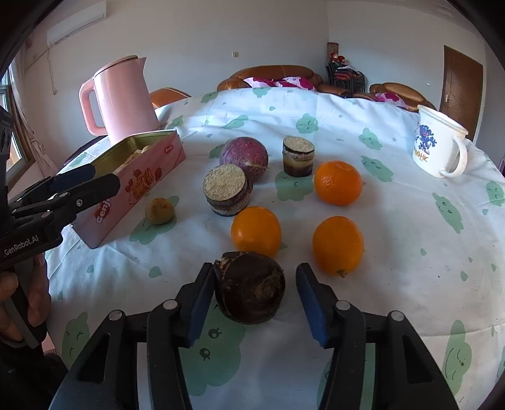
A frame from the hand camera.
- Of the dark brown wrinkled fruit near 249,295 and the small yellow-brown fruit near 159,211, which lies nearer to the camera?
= dark brown wrinkled fruit
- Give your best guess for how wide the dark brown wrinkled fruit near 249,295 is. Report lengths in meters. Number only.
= 0.039
